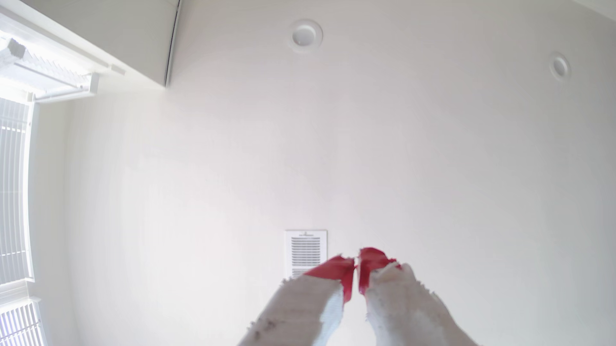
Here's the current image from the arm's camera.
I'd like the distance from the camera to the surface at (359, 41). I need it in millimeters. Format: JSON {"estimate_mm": 1500}
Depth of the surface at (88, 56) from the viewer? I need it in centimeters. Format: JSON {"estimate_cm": 103.8}
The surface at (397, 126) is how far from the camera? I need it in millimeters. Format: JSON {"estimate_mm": 1498}
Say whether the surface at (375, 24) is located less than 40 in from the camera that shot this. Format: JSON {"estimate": false}
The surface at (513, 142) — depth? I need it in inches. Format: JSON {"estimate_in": 57.7}
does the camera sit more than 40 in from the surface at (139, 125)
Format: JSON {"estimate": true}
